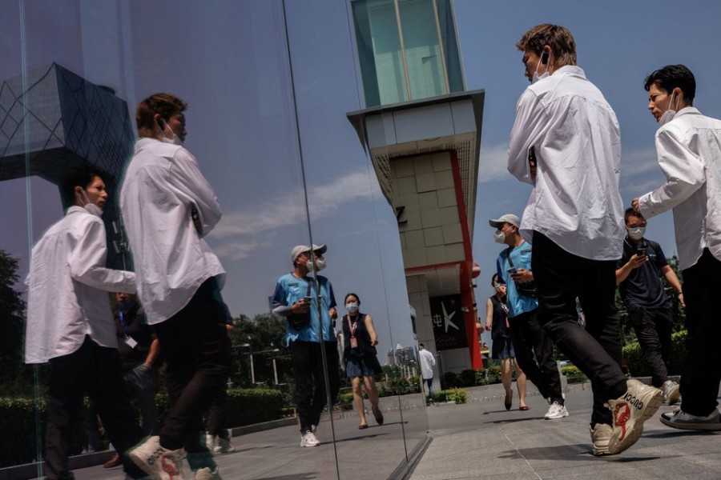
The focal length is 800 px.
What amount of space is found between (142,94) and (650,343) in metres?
6.82

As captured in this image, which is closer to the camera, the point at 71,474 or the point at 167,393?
the point at 71,474

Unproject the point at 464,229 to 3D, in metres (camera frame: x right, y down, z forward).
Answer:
(3.01, -0.31, 23.33)

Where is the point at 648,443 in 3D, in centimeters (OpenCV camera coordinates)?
(145, 103, 405)

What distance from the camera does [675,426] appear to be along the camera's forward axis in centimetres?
439

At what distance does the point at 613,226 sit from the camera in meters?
3.65

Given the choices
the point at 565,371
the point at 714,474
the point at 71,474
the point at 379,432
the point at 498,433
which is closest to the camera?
the point at 71,474

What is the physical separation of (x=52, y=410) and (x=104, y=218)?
0.29 m

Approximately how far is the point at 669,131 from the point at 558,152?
767mm

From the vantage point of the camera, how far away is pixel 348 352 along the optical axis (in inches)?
112

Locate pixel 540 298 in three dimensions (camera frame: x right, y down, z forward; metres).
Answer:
(0.83, 0.27, 3.73)

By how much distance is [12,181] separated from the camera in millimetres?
1085

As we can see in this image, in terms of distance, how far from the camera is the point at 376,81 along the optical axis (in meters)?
8.90

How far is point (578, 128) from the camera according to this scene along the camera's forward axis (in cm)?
370

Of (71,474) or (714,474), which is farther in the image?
(714,474)

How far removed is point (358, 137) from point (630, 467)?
2.44 meters

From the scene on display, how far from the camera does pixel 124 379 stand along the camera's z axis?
1.13 metres

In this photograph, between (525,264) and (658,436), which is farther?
(525,264)

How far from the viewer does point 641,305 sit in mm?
7398

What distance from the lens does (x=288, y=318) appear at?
6.41ft

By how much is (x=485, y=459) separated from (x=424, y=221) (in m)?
19.0

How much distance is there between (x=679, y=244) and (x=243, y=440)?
333 cm

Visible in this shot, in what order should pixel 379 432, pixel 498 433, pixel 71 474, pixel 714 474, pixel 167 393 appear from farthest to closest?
pixel 498 433 > pixel 379 432 > pixel 714 474 > pixel 167 393 > pixel 71 474
